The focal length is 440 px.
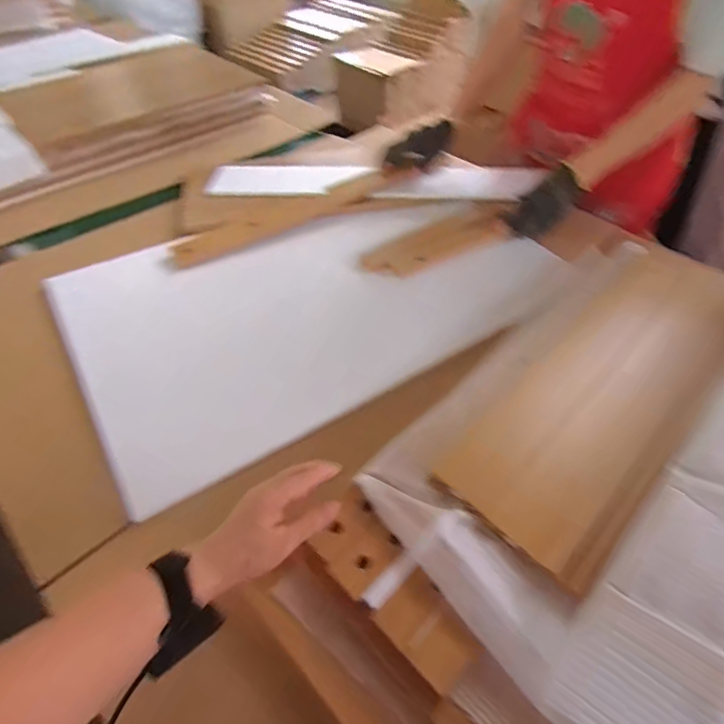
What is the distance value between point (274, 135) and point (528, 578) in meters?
1.487

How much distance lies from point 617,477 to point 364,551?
0.694 meters

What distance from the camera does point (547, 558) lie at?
468 millimetres

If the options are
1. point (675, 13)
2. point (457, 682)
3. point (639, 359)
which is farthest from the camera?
point (639, 359)

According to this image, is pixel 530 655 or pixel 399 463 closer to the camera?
pixel 530 655

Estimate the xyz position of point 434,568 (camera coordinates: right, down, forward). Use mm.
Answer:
(77, 221, 471)

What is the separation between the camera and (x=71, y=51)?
2.123m

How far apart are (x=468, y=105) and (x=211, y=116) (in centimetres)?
77.4

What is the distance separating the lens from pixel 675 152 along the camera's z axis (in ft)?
3.272

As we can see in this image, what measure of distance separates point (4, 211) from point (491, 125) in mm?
1258

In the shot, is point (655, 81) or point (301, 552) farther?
point (655, 81)

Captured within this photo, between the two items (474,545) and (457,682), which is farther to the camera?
(474,545)

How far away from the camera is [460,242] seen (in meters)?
0.926

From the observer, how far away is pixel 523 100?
43.35 inches

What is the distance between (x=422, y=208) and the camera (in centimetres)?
105.3

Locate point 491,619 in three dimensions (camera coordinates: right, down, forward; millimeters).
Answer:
(130, 260, 444)

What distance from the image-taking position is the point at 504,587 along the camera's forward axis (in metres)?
0.460

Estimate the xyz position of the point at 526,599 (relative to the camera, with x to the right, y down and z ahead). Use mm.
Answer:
(167, 242, 449)

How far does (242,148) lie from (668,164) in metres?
1.195

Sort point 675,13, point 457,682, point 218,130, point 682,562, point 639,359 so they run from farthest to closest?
point 218,130 > point 639,359 > point 675,13 > point 682,562 > point 457,682

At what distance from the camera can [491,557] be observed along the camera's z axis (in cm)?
47.8

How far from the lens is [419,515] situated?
500mm

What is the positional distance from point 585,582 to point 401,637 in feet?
0.632
